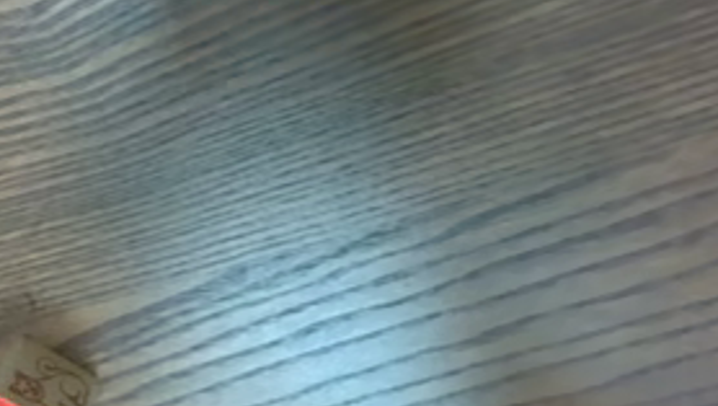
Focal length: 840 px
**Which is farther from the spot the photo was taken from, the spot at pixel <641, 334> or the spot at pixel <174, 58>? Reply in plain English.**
Depth comparison of the spot at pixel <641, 334> and the spot at pixel <174, 58>: the farther is the spot at pixel <641, 334>.

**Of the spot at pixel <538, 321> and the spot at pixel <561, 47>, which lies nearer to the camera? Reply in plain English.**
Of the spot at pixel <538, 321> and the spot at pixel <561, 47>, the lower depth value goes to the spot at pixel <561, 47>.

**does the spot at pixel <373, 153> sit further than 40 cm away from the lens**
no

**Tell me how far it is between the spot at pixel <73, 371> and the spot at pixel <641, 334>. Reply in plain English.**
The spot at pixel <73, 371> and the spot at pixel <641, 334> sit about 17.2 cm from each other.

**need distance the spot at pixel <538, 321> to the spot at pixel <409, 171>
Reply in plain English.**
A string stretched from the spot at pixel <538, 321> to the spot at pixel <409, 171> would measure 6.3 cm.

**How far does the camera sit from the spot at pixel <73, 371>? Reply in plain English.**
From the lens, the spot at pixel <73, 371> is about 25.7 cm away.

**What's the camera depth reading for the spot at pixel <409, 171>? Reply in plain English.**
The distance between the lens and the spot at pixel <409, 171> is 23.7 cm.

